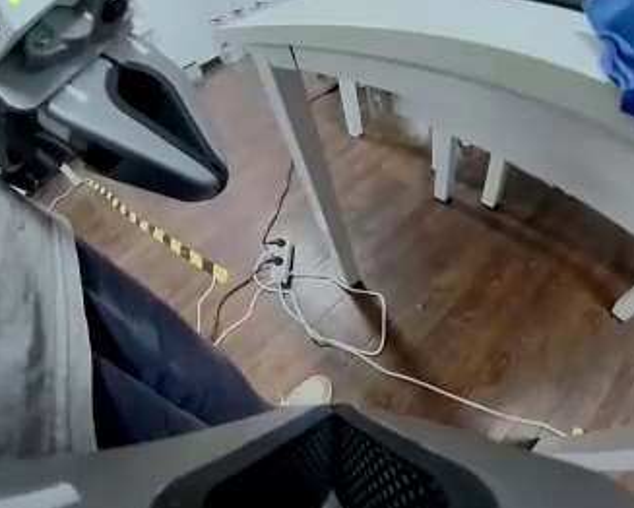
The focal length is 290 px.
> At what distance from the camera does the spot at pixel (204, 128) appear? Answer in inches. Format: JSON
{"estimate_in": 6.6}
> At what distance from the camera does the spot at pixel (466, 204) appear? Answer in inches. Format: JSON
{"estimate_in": 38.3}
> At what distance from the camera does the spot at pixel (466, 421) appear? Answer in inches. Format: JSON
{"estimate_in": 23.3}
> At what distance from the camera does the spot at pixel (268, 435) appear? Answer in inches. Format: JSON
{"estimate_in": 3.1}
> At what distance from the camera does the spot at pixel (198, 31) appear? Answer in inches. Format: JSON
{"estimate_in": 102.0}
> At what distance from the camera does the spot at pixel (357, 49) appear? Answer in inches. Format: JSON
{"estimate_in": 9.1}
